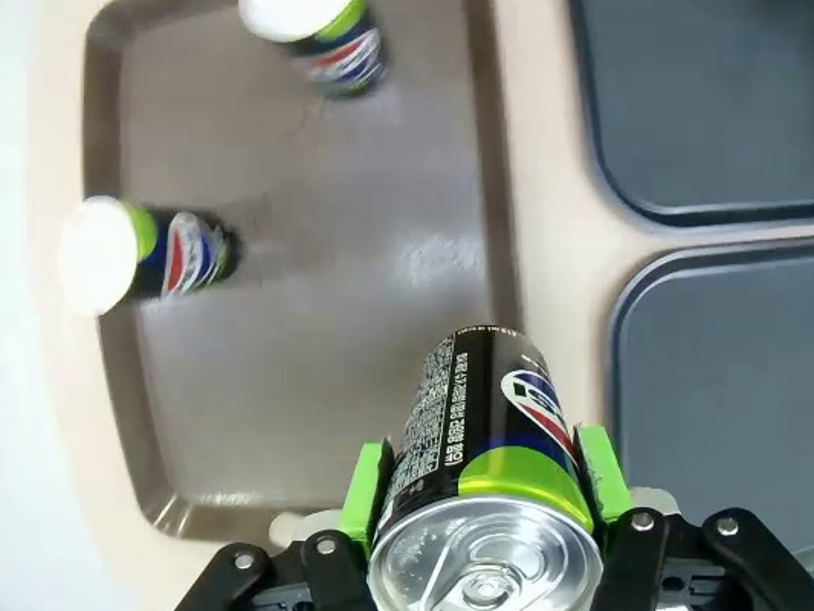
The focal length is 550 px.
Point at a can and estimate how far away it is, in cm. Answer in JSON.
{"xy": [486, 556], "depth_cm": 10.2}
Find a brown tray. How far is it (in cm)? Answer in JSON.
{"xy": [252, 385], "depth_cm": 34.8}
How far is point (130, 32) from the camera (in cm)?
30.6
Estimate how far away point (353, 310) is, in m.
0.340
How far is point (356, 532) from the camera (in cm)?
10.5
